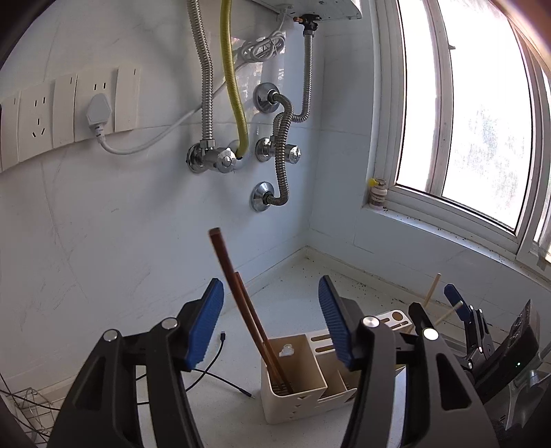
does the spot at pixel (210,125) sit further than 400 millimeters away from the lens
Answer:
no
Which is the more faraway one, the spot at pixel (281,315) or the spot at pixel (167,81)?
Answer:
spot at pixel (281,315)
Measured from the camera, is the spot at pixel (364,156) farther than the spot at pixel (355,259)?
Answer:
no
